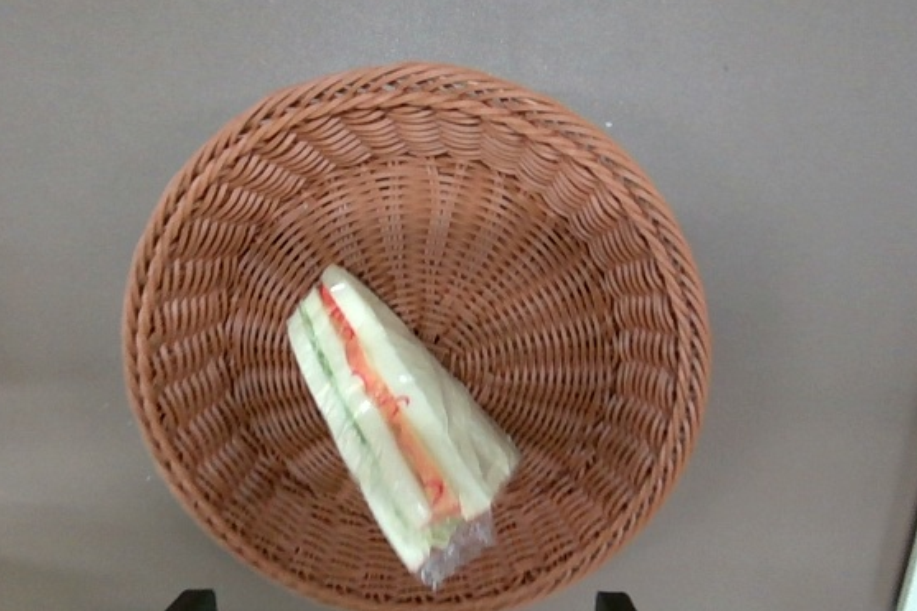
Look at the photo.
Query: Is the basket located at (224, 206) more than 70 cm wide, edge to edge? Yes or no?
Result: No.
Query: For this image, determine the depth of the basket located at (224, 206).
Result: 304 mm.
